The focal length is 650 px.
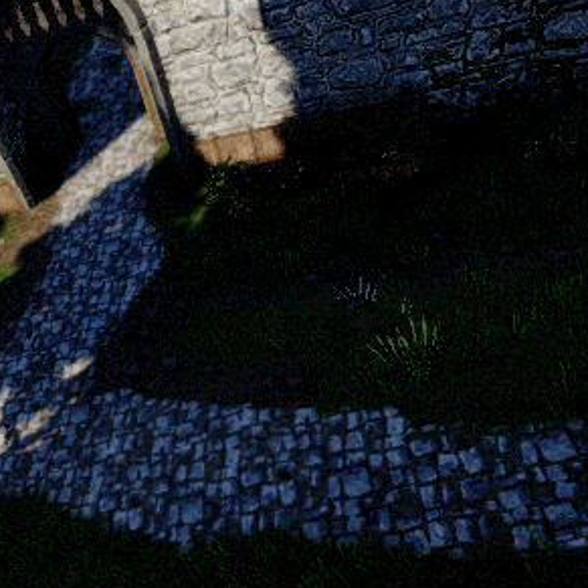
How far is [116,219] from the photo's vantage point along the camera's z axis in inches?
708

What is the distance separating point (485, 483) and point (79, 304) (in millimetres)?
10448

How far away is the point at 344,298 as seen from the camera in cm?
1387

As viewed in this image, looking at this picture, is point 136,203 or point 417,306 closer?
point 417,306

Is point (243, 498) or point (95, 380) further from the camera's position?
point (95, 380)

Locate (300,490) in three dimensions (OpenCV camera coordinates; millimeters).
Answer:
(57, 3187, 10345)

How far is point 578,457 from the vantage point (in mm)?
9432

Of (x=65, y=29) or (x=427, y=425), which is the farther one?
(x=65, y=29)

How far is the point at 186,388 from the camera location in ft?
42.1

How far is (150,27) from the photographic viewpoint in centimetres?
1599

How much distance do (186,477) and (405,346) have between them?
4486 millimetres

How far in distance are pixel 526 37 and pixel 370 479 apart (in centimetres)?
1220

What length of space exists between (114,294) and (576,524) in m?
11.1

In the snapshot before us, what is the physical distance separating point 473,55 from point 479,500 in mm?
11948

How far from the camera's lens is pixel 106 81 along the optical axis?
77.7ft

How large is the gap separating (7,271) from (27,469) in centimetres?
685

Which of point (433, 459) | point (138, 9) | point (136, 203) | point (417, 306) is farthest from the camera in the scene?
point (136, 203)

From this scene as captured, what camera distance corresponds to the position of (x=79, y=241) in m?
17.5

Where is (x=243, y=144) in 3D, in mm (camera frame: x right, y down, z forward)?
(-1513, -4061, 18293)

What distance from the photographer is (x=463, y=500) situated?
947 centimetres

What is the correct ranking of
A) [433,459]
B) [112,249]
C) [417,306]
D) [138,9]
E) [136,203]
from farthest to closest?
[136,203], [112,249], [138,9], [417,306], [433,459]

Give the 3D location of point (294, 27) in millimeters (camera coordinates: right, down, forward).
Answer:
(-141, -6355, 16432)

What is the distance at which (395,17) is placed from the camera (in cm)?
1656
